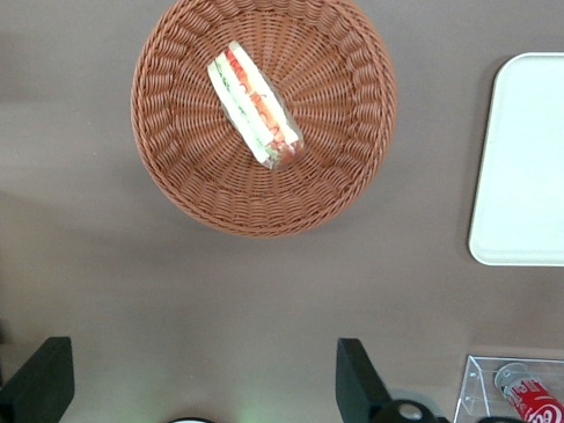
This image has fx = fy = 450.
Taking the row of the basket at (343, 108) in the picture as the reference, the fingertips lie below it.
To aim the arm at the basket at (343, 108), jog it 13.5cm right and 9.9cm up.
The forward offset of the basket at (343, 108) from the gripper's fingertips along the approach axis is 39.0cm.
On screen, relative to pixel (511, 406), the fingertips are higher.
